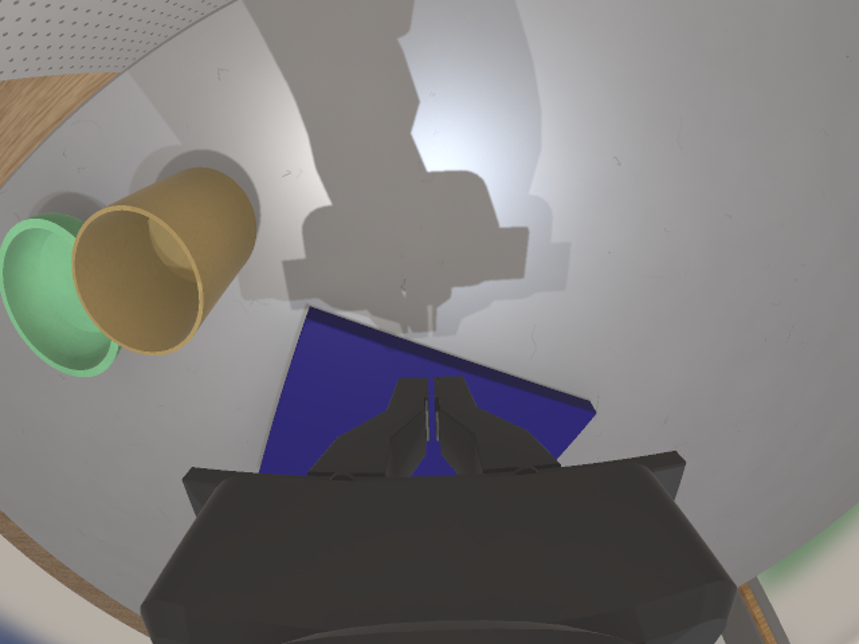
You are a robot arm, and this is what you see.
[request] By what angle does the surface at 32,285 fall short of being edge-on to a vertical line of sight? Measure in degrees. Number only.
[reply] 33
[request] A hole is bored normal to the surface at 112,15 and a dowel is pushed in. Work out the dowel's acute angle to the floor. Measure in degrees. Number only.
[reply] 0
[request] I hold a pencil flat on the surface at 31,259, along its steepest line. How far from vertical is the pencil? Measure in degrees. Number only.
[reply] 34
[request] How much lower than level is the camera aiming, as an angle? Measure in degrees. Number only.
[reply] 59
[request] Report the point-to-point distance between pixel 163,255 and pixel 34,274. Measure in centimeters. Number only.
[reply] 7.9
